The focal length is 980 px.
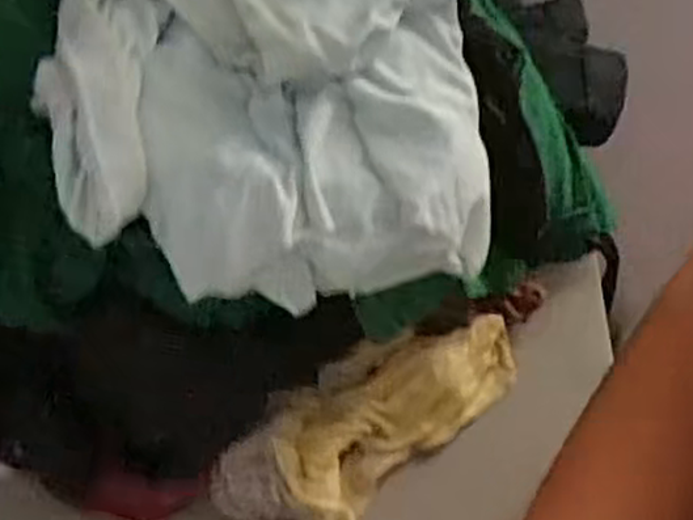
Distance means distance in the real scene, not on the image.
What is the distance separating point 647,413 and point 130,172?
197 millimetres

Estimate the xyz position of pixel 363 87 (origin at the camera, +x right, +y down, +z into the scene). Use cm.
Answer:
(0.6, -6.2, 35.0)

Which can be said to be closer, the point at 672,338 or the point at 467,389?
the point at 672,338

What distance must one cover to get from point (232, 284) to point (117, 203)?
50 mm

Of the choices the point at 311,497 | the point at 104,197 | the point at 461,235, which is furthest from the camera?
the point at 311,497

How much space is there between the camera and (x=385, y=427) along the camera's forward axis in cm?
42.4

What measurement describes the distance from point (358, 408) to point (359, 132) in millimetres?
131

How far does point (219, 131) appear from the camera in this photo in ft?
1.109

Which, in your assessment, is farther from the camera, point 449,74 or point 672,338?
point 449,74

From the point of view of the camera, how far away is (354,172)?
345 millimetres

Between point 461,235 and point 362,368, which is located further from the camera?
point 362,368

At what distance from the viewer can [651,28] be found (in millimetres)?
697

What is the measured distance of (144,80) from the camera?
0.337 metres

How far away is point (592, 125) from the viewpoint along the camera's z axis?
479mm

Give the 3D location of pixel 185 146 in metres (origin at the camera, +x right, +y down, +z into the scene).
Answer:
(-0.054, -0.038, 0.333)

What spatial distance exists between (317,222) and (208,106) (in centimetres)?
5.5

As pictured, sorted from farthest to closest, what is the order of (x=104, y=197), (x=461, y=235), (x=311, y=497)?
(x=311, y=497) → (x=461, y=235) → (x=104, y=197)

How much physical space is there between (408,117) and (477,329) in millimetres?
123

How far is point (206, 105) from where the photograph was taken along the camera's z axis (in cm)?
34.1

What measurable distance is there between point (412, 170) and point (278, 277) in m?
0.060

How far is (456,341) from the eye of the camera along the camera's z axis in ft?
1.412

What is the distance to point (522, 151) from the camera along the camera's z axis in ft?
1.421

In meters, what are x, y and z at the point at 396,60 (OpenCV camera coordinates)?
(0.018, -0.073, 0.359)
